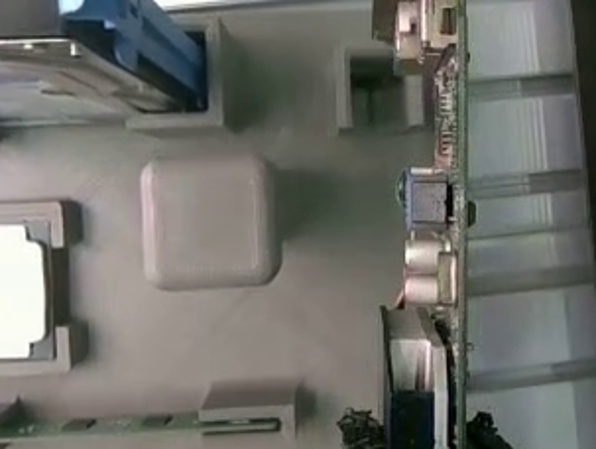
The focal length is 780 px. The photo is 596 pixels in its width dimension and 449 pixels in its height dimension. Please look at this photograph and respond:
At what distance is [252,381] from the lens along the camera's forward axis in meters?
0.316

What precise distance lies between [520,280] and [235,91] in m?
0.139

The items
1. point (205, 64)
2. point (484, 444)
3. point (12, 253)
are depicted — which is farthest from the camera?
point (12, 253)

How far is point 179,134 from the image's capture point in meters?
0.301

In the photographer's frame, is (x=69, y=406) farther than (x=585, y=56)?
Yes

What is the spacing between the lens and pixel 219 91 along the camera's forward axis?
0.273 meters

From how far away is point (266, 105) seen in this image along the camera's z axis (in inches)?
12.27

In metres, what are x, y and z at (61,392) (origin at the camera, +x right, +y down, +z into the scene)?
(-0.092, 0.066, 0.318)

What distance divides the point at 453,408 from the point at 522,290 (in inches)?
7.58

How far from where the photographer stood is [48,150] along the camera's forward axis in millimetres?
313

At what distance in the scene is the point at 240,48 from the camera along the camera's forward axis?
12.26 inches

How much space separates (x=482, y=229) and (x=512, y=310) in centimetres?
3.6

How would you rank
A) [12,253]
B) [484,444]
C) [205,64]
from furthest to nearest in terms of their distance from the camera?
1. [12,253]
2. [205,64]
3. [484,444]

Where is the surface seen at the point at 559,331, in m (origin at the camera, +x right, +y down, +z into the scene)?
(0.109, 0.045, 0.313)

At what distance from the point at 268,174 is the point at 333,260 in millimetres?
145

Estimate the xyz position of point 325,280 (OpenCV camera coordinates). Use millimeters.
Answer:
(12, 22, 314)

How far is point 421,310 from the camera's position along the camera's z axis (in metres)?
0.149

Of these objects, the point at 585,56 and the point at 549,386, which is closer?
the point at 585,56

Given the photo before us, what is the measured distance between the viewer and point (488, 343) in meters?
0.315

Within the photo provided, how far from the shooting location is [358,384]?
31.4 centimetres

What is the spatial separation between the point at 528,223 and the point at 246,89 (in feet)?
0.415

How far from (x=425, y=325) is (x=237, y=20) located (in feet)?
0.665
